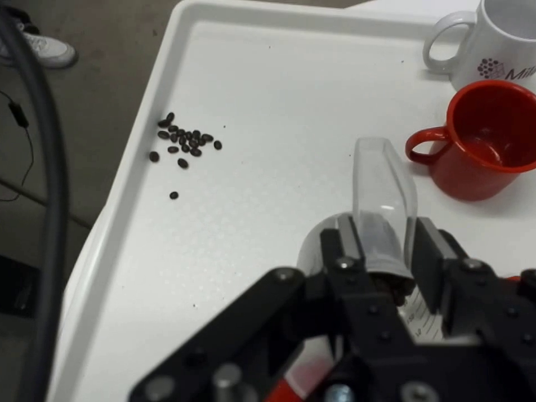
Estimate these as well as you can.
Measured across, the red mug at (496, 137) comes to 8 cm.
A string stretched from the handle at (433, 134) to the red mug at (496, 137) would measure 9 cm.
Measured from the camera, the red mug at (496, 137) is 41 cm away.
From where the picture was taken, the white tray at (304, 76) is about 47 cm away.
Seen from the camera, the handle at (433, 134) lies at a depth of 36 cm.
